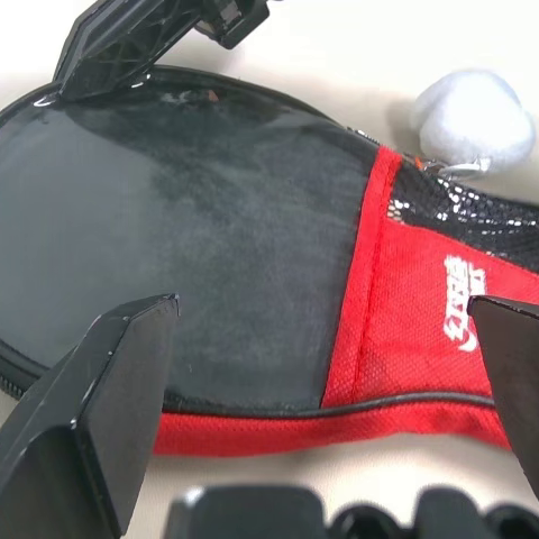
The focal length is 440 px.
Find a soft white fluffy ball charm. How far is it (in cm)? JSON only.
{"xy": [471, 118], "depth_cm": 23.3}
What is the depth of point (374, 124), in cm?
24.4
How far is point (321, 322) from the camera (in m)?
0.158
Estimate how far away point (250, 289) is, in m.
0.162
